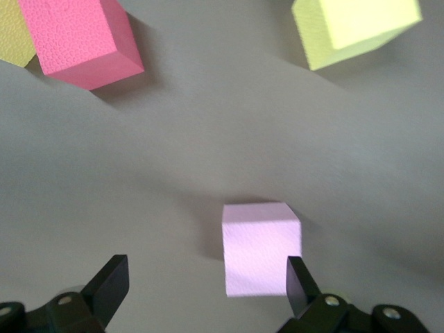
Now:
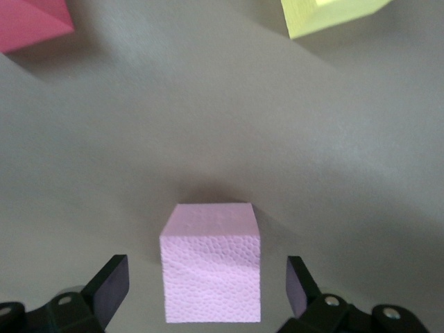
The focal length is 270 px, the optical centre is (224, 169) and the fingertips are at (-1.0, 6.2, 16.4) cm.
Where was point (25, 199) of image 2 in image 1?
[101, 208]
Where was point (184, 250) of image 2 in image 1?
[240, 233]
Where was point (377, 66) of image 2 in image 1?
[382, 88]
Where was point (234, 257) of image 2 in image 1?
[280, 239]
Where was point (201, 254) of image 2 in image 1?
[254, 237]
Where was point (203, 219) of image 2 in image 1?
[250, 213]
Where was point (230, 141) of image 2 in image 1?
[266, 153]
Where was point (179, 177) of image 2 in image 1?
[225, 183]
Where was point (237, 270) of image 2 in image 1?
[283, 250]
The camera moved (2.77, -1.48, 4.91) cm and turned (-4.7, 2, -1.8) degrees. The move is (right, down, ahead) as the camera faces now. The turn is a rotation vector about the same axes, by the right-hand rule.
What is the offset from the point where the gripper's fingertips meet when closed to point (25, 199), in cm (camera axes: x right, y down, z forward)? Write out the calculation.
In image 1: (101, 208)
Lens distortion: small
Corrected for the turn = (101, 208) rotated by (4.7, -2, 1.8) degrees = (90, 182)
Parallax in x = 90 − 25 = 65 px
Pixels from centre = 90 − 224 = -134 px
Depth = (focal length × move right − pixels from centre × move ahead) / parallax = (270 × 2.77 − (-134) × 4.91) / 65 = (747.9 − (-657.94)) / 65 = 1405.84 / 65 = 21.6 cm
Right of the camera ≈ -16.1 cm
Down from the camera ≈ 2.4 cm
From the fingertips = (right, down, depth) − fingertips = (-16.1, 2.4, 21.6) − (-1.0, 6.2, 16.4) = (-15.1, -3.8, 5.2) cm
Between the fingers? no
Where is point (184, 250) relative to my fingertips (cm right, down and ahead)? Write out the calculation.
In image 1: (240, 233)
Lens distortion: small
Corrected for the turn = (240, 233) rotated by (4.7, -2, 1.8) degrees = (229, 210)
Parallax in x = 229 − 184 = 45 px
Pixels from centre = 229 − 224 = 5 px
Depth = (focal length × move right − pixels from centre × move ahead) / parallax = (270 × 2.77 − 5 × 4.91) / 45 = (747.9 − 24.55) / 45 = 723.35 / 45 = 16.1 cm
Right of the camera = (x − centre x) × depth / focal length = (184 − 224) × 16.1 / 270 = -2.4 cm
Down from the camera = (y − centre y) × depth / focal length = (250 − 169) × 16.1 / 270 = 4.8 cm
From the fingertips = (right, down, depth) − fingertips = (-2.4, 4.8, 16.1) − (-1.0, 6.2, 16.4) = (-1.4, -1.4, -0.3) cm
Between the fingers? maybe
